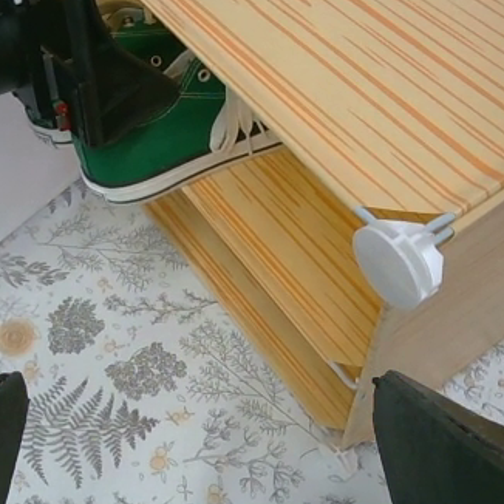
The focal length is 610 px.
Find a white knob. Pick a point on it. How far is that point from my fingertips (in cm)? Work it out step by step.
Where the fingertips would meet: at (197, 387), depth ≈ 14.9 cm
White knob: at (396, 260), depth ≈ 21.6 cm
Ahead = object depth − fingertip depth = 21.6 − 14.9 = 6.7 cm
Right of the fingertips ≈ 7.1 cm
Down from the fingertips ≈ -3.7 cm
Total distance = √(ahead² + right² + down²) = √(6.7² + 7.1² + (-3.7)²) = 10.4 cm
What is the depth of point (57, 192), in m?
0.64
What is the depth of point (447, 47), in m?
0.27
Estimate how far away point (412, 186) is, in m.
0.24
